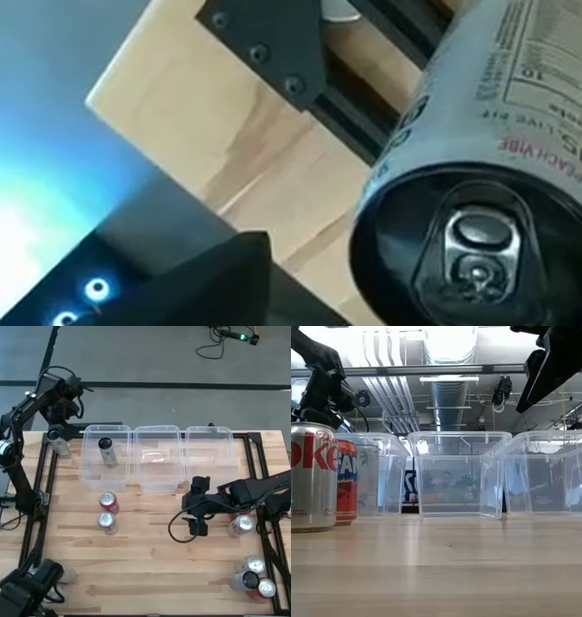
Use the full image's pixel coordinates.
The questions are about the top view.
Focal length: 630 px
Let me know how far beyond the surface at (503, 278) the surface at (92, 172) sits along the viewing direction. Give it in cm.
176.1 cm

Let me know how far beyond the silver can near (512, 163) the surface at (102, 14) sits along the viewing direction. Give it in cm.
143.7 cm

Let me know how far beyond the surface at (529, 209) the surface at (176, 207) sits along the viewing direction. Give it in cm.
170.5 cm

Let me know how far beyond the surface at (445, 203) the surface at (143, 168) sits along the viewing direction. Give it in cm.
166.4 cm

What's the 3D distance the silver can near (512, 163) to the surface at (92, 172) (cm)?
186.1 cm

